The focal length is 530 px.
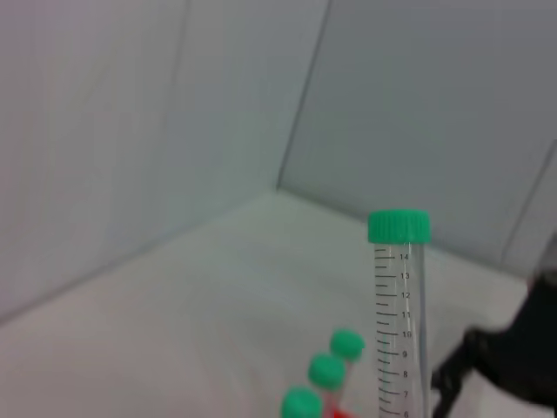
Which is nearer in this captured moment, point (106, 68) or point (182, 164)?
point (106, 68)

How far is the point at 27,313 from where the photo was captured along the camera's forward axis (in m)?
0.47

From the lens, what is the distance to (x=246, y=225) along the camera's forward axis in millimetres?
791

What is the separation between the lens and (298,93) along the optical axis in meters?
0.84

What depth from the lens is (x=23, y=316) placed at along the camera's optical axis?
46.7cm

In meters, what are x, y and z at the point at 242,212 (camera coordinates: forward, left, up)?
(0.827, 0.047, -0.001)

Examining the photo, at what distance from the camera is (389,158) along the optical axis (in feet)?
2.77

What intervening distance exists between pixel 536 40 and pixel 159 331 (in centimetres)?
63.1

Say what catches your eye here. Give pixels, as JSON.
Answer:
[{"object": "held tube", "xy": [397, 322]}]

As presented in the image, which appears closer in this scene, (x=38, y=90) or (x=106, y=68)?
(x=38, y=90)

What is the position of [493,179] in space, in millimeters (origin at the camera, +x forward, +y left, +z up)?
(795, -328, 47)

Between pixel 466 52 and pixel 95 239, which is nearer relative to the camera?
pixel 95 239

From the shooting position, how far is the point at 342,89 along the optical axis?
0.85m

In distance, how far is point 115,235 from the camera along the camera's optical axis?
0.54 metres

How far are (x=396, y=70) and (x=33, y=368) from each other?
64.3 centimetres

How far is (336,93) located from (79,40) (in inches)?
20.51

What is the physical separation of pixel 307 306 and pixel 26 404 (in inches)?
12.54

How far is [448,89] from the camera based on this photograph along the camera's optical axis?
79.1cm
